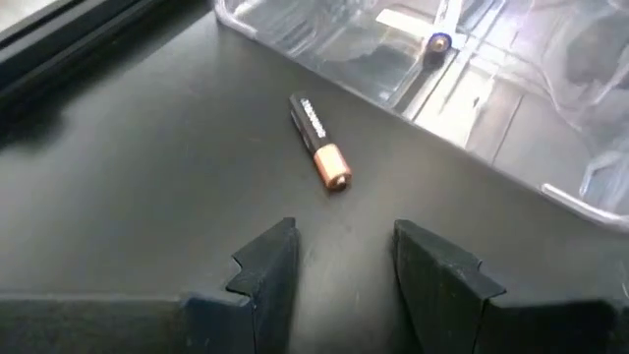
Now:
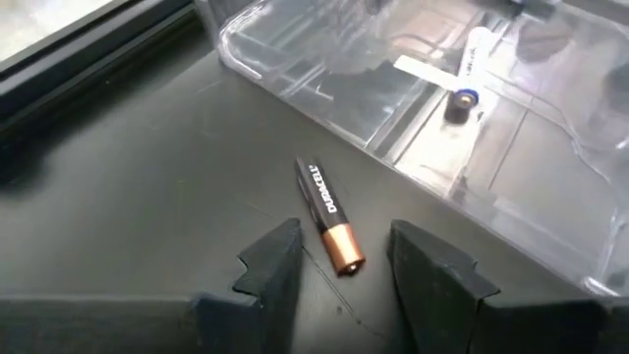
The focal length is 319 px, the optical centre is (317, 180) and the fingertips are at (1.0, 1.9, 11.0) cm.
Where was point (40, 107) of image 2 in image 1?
[55, 67]
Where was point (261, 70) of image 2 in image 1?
[259, 26]
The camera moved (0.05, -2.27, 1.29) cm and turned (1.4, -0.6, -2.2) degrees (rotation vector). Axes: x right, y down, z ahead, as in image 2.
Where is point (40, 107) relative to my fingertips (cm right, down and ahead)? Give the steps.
In image 1: (55, 67)
Lens distortion: small
Corrected for the turn = (55, 67) rotated by (-1.4, 0.6, 2.2) degrees = (67, 67)
Shift in y = 67 - 107 = -40 px
Pixels from centre = 67 - 180 = -113 px
Depth = (focal length * move down - pixels from centre * move ahead) / shift = (319 * (-2.27) - (-113) * 1.29) / (-40) = (-724.13 - (-145.77)) / (-40) = -578.36 / (-40) = 14.5 cm
Right of the camera ≈ -12.8 cm
Down from the camera ≈ -3.3 cm
Offset = (right, down, depth) - fingertips = (-12.8, -3.3, 14.5) - (1.0, 1.9, 11.0) = (-13.8, -5.2, 3.5) cm
Between the fingers? no
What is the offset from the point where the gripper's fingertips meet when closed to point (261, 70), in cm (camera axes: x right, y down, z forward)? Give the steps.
In image 1: (259, 26)
Lens distortion: small
Corrected for the turn = (259, 26) rotated by (-1.4, 0.6, 2.2) degrees = (269, 34)
Shift in y = 34 - 70 = -36 px
Pixels from centre = 34 - 180 = -146 px
Depth = (focal length * move down - pixels from centre * move ahead) / shift = (319 * (-2.27) - (-146) * 1.29) / (-36) = (-724.13 - (-188.34)) / (-36) = -535.79 / (-36) = 14.9 cm
Right of the camera = (x - centre x) * depth / focal length = (261 - 317) * 14.9 / 319 = -2.6 cm
Down from the camera = (y - centre y) * depth / focal length = (70 - 180) * 14.9 / 319 = -5.1 cm
Offset = (right, down, depth) - fingertips = (-2.6, -5.1, 14.9) - (1.0, 1.9, 11.0) = (-3.6, -7.0, 3.9) cm
Between the fingers? no
